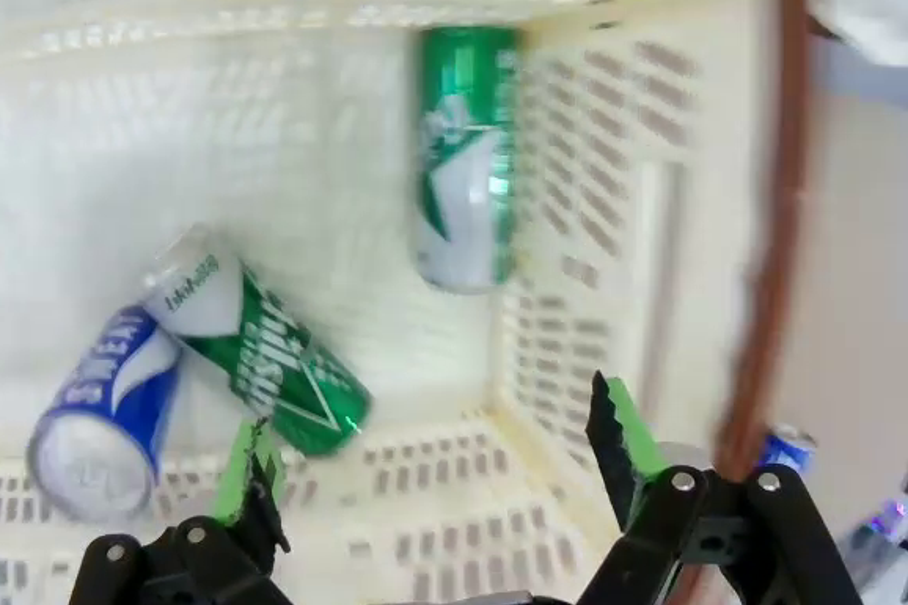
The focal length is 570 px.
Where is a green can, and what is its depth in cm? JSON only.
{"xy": [206, 297], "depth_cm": 25.1}
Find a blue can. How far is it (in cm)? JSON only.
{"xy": [789, 447], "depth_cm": 43.6}
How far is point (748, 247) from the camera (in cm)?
14.4
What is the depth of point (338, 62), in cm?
28.6
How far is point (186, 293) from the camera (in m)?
0.247
